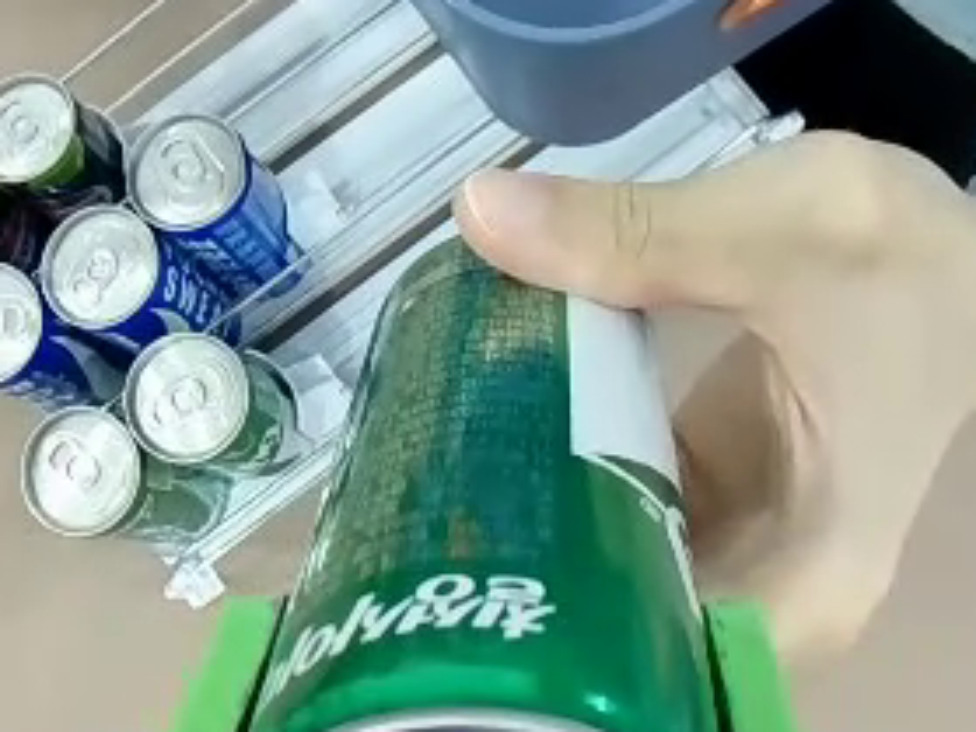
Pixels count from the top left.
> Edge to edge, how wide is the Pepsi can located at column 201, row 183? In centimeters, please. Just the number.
4.6
